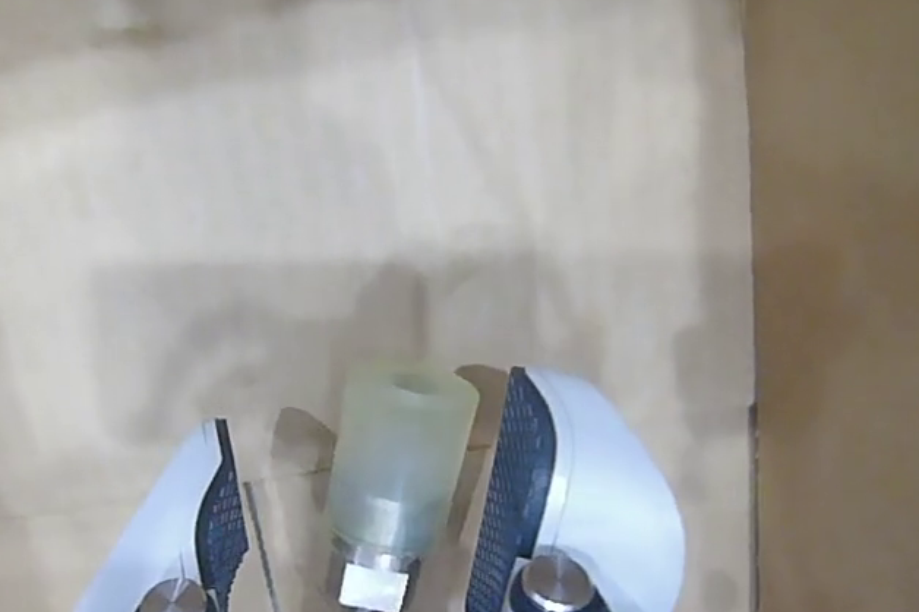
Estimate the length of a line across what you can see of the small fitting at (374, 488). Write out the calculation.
True size ≈ 2.4 cm
Edge pixels: (331, 478), (450, 508)
Apparent size = √((450 − 331)² + (508 − 478)²) = 123 px
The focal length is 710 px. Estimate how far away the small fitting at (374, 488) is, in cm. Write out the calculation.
Depth = focal length × true size ÷ apparent size = 710 × 2.4 ÷ 123 = 13.9 cm
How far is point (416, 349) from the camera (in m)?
0.155
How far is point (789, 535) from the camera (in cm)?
15.9
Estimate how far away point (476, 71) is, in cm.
14.0
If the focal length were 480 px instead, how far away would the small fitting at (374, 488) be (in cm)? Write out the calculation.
Depth = focal length × true size ÷ apparent size = 480 × 2.4 ÷ 123 = 9.4 cm
